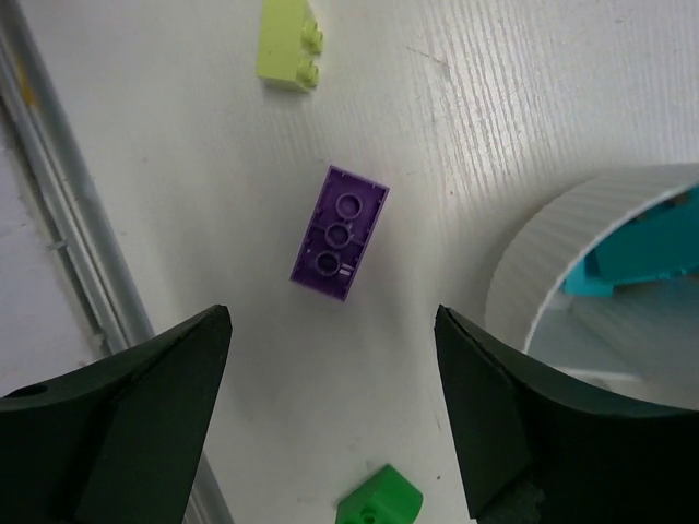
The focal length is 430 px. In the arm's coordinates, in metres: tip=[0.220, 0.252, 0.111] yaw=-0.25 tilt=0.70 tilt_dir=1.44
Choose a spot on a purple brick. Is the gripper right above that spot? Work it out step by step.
Purple brick: at (351, 201)
Going straight down, the gripper lands at: (351, 273)
Error right in the image ≈ 0.000 m
Error up in the image ≈ 0.036 m
Image right, in the arm's axes = (cos(yaw), sin(yaw)) = (cos(-0.25), sin(-0.25)) = (0.969, -0.247)
Image up, in the arm's axes = (-sin(yaw), cos(yaw)) = (0.247, 0.969)
Move = error right · image right + error up · image up = 0.000 · (0.969, -0.247) + 0.036 · (0.247, 0.969) = (0.009, 0.035) m
Target = tip + move = (0.220, 0.252) + (0.009, 0.035) = (0.229, 0.287) m
Length of the move = √(0.009² + 0.035²) = 0.036 m
Lined up (within 0.02 m)? 0.036 ≥ 0.02, so no
